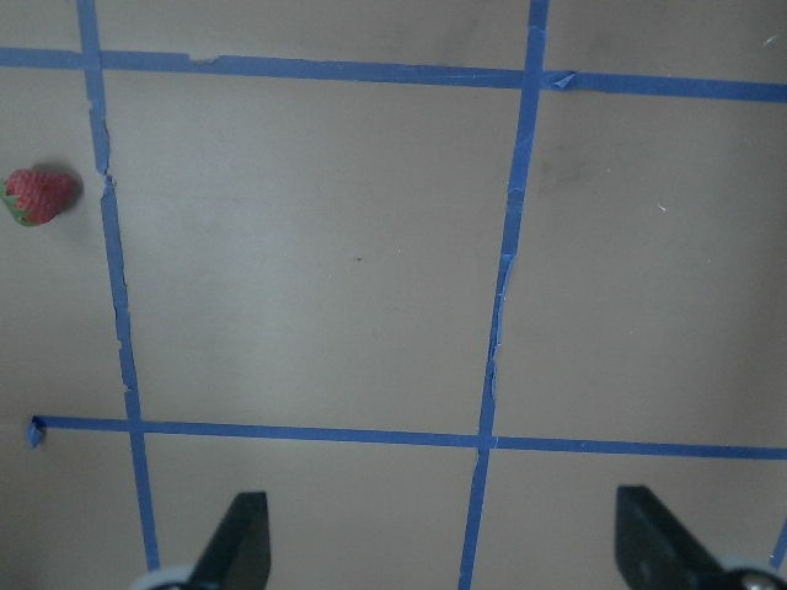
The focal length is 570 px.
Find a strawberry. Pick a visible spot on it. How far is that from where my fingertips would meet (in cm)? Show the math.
Where the fingertips would meet: pixel (438, 502), depth ≈ 16.0 cm
Strawberry: pixel (37, 196), depth ≈ 32.0 cm
Ahead = object depth - fingertip depth = 32.0 - 16.0 = 16.0 cm
Right of the fingertips ≈ -21.4 cm
Down from the fingertips ≈ -11.5 cm
Distance = √(ahead² + right² + down²) = √(16.0² + (-21.4)² + (-11.5)²) = 29.1 cm
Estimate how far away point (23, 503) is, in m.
0.423
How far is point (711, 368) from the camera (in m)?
0.380
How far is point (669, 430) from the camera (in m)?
0.397
